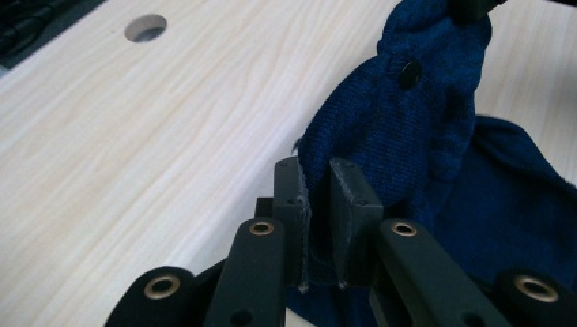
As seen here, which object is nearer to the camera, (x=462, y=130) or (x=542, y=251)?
(x=462, y=130)

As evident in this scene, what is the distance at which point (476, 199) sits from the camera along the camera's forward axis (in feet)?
0.740

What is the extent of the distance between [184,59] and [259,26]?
0.091 m

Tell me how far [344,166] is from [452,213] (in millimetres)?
169

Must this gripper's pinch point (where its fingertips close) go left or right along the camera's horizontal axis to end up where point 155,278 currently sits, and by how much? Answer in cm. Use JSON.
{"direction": "left", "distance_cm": 3.6}

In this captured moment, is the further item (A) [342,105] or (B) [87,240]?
(B) [87,240]

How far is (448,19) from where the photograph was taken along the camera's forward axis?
5.70 inches

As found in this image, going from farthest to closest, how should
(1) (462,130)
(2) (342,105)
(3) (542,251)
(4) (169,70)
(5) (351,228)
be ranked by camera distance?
(4) (169,70) → (3) (542,251) → (1) (462,130) → (2) (342,105) → (5) (351,228)

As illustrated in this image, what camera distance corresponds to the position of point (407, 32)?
0.131m

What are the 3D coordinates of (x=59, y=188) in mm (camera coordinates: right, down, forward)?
(-194, 21, 248)

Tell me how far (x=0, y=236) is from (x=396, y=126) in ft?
0.987

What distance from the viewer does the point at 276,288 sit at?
0.054 m

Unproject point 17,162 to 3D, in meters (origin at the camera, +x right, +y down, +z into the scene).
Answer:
(-0.243, -0.001, 0.262)

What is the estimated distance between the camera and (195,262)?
0.213 m

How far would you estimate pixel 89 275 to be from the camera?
0.699 feet

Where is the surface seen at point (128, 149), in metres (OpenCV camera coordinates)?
(-0.143, -0.013, 0.263)

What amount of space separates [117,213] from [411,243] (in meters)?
0.236

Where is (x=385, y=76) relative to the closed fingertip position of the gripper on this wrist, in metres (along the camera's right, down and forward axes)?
(0.031, -0.043, 0.008)

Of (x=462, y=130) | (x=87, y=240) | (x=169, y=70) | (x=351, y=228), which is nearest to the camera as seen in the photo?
(x=351, y=228)

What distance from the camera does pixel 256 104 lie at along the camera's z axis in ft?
0.917

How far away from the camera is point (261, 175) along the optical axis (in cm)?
24.4

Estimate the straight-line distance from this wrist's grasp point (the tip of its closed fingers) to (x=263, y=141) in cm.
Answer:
15.2

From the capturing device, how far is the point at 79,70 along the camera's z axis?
0.315 meters

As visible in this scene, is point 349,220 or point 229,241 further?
point 229,241

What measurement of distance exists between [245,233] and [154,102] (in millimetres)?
260

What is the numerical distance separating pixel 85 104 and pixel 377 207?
320 mm

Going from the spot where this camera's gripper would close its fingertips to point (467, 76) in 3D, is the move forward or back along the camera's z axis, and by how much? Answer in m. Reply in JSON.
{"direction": "forward", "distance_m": 0.028}
